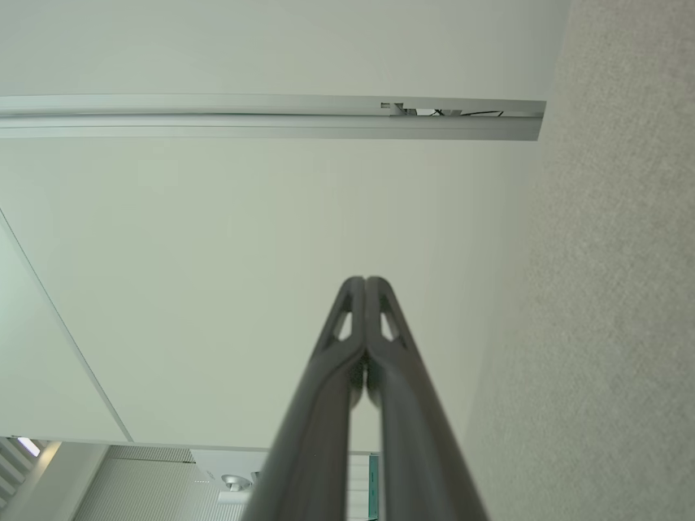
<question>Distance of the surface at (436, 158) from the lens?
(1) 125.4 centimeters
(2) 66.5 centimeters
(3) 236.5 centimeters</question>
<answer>2</answer>
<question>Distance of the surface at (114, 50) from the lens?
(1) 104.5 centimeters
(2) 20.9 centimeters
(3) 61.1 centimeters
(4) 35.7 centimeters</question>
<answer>3</answer>
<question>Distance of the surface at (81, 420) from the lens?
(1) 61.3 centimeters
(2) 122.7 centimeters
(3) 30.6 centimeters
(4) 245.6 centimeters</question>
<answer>2</answer>
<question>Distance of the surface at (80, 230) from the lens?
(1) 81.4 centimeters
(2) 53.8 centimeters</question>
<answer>1</answer>
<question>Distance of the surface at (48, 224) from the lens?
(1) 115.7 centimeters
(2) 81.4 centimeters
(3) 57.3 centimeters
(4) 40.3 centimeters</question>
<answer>2</answer>
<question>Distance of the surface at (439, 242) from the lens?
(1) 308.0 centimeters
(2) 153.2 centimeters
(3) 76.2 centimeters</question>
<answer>3</answer>
